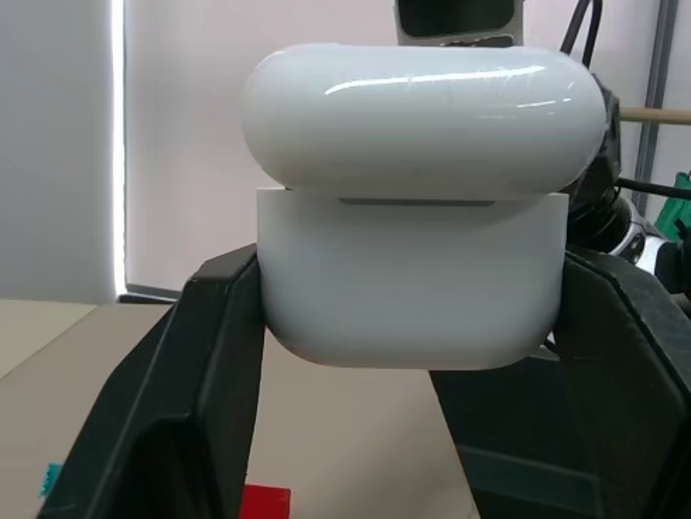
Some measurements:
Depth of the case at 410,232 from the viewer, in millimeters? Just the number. 87
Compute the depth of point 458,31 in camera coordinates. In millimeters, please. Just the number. 184
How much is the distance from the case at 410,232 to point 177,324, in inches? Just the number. 1.5
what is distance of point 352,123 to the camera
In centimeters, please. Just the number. 7.2
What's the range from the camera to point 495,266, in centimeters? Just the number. 8.7
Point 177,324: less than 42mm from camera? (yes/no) No.
